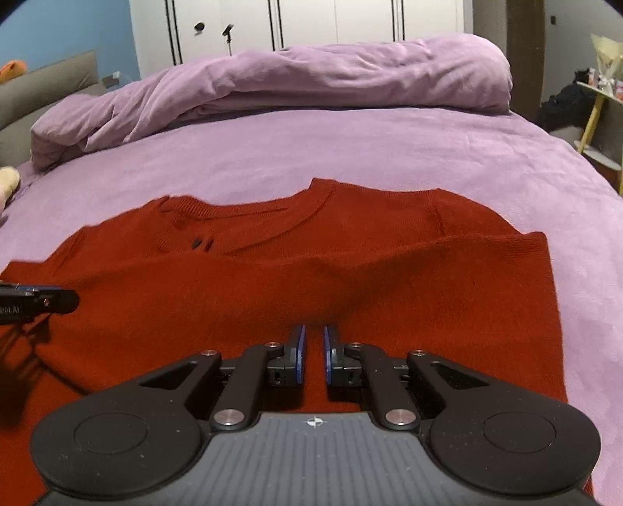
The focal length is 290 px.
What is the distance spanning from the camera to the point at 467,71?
479mm

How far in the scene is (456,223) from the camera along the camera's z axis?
184 mm

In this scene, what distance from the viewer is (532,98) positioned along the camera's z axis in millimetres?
1882

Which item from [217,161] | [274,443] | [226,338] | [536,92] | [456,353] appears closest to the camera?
[274,443]

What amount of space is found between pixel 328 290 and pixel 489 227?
0.399 feet

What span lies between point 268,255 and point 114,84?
2.349m

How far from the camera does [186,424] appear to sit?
0.167 ft

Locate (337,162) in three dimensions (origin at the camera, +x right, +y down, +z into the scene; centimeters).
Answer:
(2.4, -11.5, 31.4)

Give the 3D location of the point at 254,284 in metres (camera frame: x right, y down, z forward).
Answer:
(-0.035, 0.011, 0.161)

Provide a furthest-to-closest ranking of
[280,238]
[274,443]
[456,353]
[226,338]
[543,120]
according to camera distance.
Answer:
[543,120] > [280,238] > [226,338] > [456,353] > [274,443]

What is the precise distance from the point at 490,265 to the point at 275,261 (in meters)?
0.131

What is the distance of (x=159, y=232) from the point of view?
0.738ft

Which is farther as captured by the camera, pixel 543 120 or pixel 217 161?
pixel 543 120

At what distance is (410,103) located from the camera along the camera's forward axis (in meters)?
0.551

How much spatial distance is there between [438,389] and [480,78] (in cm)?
70.1

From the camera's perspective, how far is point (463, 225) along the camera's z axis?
18.1 cm

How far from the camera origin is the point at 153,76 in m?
0.648

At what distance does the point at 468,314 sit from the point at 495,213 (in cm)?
9.6

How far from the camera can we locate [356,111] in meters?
0.529

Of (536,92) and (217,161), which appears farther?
(536,92)

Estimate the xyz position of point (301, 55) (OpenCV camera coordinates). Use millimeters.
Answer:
(-34, -480, 539)

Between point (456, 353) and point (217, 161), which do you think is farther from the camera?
point (217, 161)

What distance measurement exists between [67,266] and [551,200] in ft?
1.648
